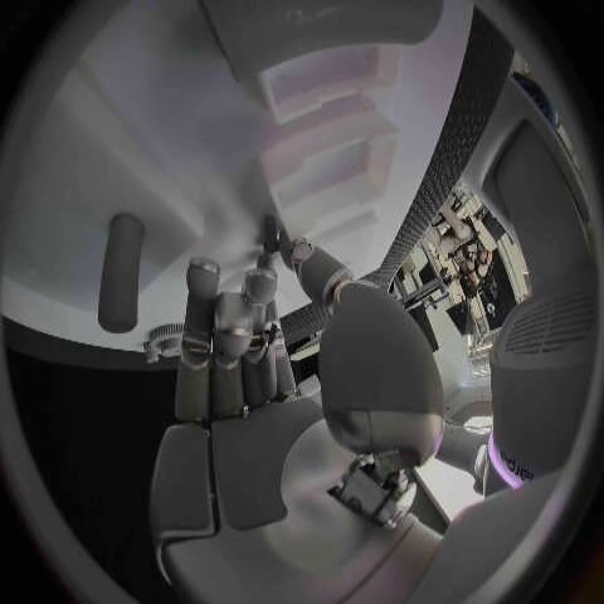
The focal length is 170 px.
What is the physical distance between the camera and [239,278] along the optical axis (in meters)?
0.148

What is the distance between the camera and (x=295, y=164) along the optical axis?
0.066 metres

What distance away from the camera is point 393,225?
168 millimetres

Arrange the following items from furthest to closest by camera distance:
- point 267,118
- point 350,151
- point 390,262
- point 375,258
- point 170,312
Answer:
point 390,262 → point 375,258 → point 170,312 → point 350,151 → point 267,118

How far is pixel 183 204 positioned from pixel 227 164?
2.7 cm

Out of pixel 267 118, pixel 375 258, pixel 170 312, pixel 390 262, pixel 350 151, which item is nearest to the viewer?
pixel 267 118

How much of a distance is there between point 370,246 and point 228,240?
0.159m

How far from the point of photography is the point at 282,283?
0.605 ft

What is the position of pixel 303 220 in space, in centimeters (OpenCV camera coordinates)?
(0.4, -4.2, 10.5)

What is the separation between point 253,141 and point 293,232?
5.7cm

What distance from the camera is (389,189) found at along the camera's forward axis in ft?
0.379

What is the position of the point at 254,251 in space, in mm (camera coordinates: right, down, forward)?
(-33, -31, 126)

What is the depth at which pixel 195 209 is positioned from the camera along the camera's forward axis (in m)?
0.075

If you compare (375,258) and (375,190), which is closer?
(375,190)

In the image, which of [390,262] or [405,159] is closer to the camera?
[405,159]

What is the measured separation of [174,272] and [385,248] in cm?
24.6

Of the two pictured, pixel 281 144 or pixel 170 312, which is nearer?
pixel 281 144

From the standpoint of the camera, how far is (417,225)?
20.9cm

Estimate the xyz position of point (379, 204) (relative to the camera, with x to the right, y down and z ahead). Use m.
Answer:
(0.071, -0.068, 0.128)

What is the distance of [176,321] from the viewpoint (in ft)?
0.541

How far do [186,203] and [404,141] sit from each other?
133 mm

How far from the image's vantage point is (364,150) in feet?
0.259

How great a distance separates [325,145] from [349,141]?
0.45 inches
